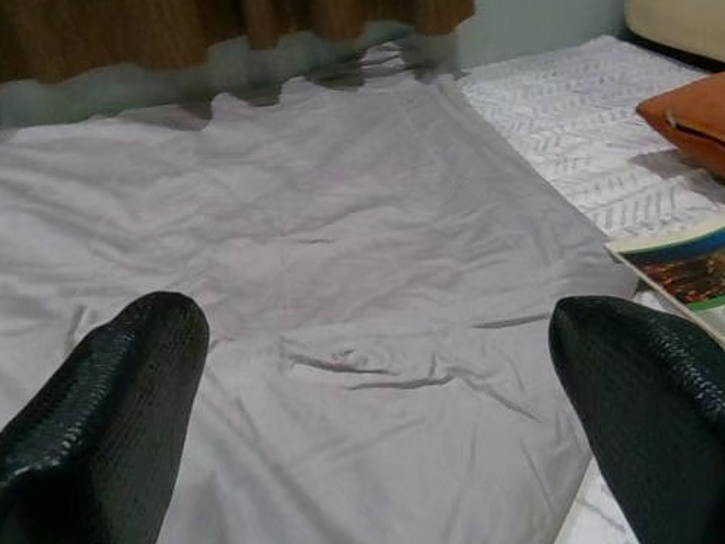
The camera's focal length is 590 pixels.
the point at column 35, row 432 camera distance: 6.0 cm
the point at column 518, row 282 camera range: 51.9 cm
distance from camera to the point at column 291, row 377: 42.5 cm
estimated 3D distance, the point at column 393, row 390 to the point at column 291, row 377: 7.4 cm
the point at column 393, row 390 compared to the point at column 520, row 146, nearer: the point at column 393, row 390
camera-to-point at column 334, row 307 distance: 54.3 cm
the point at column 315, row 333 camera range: 48.0 cm
